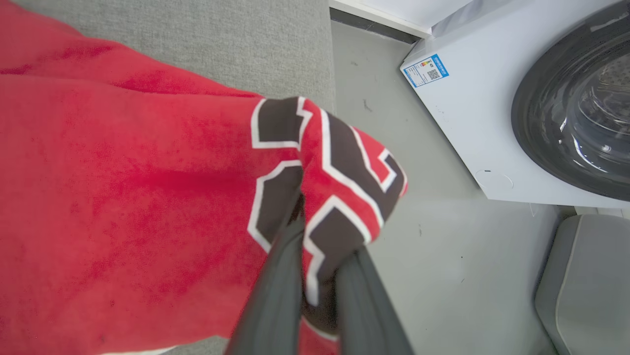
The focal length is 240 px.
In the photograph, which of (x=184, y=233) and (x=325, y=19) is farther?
(x=325, y=19)

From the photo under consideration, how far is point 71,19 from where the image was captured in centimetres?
11.4

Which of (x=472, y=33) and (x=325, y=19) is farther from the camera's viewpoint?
(x=472, y=33)

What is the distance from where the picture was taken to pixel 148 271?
4.48 inches

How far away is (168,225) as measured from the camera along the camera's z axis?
0.388ft

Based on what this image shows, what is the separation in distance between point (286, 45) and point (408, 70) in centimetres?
62.6

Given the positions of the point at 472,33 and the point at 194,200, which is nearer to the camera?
the point at 194,200

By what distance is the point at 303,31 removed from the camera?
188 millimetres

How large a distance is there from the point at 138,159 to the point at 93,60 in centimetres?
5.1

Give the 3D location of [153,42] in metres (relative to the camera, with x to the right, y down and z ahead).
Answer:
(-0.090, -0.073, 0.132)

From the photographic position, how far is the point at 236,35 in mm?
157

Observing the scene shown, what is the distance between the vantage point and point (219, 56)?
0.495 ft

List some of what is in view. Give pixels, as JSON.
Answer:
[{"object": "washing machine", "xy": [468, 123]}]

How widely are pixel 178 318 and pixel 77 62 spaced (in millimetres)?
132

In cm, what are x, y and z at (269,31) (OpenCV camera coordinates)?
(-3.2, -10.1, 17.0)

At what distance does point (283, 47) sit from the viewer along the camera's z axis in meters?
0.177

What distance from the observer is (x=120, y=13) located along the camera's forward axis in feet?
0.408

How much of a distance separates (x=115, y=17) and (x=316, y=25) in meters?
0.137
